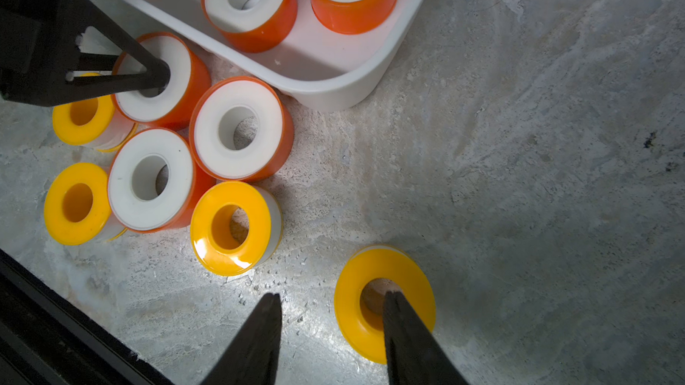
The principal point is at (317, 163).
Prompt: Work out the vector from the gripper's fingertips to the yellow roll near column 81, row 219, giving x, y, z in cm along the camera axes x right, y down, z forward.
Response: (-19.0, -0.9, 10.2)

